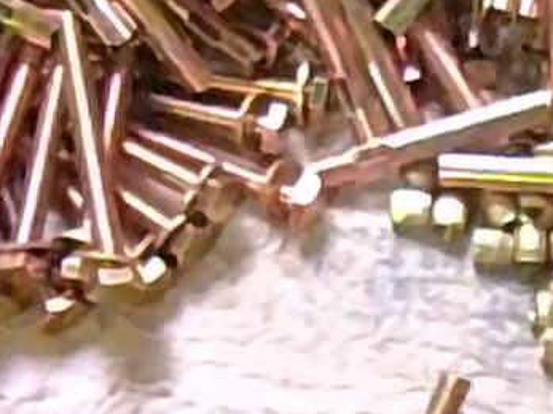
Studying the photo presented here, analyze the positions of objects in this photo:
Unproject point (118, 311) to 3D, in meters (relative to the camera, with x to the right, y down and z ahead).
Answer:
(-0.053, 0.035, 0.396)

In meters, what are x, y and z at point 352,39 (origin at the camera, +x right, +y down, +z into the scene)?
(0.027, -0.060, 0.419)

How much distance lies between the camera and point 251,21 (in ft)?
1.449

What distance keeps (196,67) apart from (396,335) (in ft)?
0.388

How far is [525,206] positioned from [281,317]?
0.091m

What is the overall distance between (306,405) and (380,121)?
0.342 feet

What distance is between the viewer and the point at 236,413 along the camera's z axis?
37.5 cm

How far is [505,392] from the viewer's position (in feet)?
1.243

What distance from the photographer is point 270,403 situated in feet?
1.236

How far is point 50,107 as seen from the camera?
40.3cm

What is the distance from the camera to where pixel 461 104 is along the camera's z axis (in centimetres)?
41.9

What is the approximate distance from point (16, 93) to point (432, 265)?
0.508 feet

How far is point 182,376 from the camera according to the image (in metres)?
0.383

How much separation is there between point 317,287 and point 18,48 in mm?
133

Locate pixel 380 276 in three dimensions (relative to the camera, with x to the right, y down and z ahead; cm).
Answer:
(3.5, 2.4, 40.2)

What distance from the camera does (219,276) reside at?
1.324 ft

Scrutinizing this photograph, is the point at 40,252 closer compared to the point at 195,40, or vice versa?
the point at 40,252

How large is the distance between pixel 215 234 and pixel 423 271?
72 mm

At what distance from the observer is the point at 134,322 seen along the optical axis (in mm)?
394
